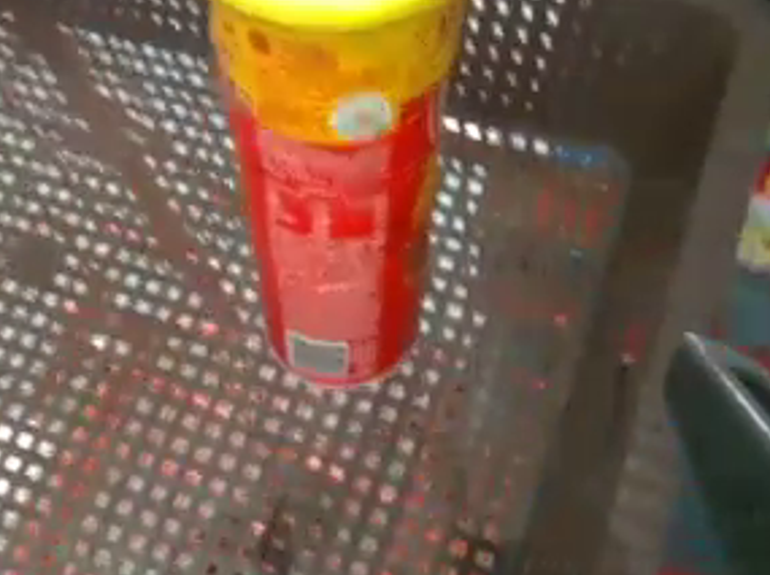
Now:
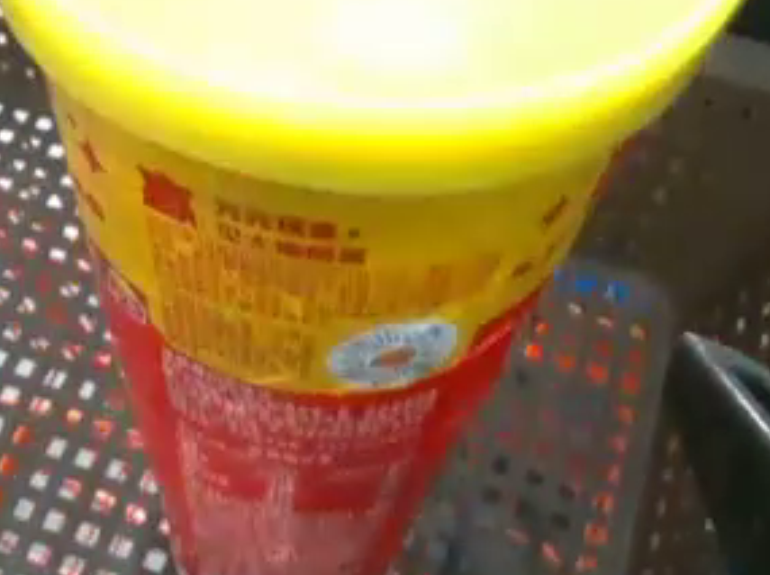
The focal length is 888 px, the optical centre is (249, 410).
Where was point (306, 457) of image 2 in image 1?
[332, 192]
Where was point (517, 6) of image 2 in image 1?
out of view
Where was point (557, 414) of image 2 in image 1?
[539, 246]
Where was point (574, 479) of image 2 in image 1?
[548, 289]
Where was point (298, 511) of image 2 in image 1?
[333, 239]
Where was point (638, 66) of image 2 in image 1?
out of view
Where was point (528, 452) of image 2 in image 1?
[515, 272]
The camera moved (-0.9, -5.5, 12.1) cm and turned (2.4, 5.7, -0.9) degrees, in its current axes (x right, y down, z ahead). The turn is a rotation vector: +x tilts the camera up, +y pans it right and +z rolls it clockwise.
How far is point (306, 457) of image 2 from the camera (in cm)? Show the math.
In image 1: (332, 192)
Lens distortion: small
With the camera's turn undone = (332, 192) rotated by (-2.4, -5.7, 0.9) degrees = (246, 233)
Shift in y = 233 - 457 = -224 px
Pixels from centre = 233 - 410 = -177 px
Depth = (focal length * move down - pixels from centre * move ahead) / shift = (888 * (-5.5) - (-177) * 12.1) / (-224) = (-4884 - (-2141.7)) / (-224) = -2742.3 / (-224) = 12.2 cm
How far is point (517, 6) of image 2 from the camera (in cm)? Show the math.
In image 1: out of view, so can't triangulate
Estimated depth: about 6.5 cm
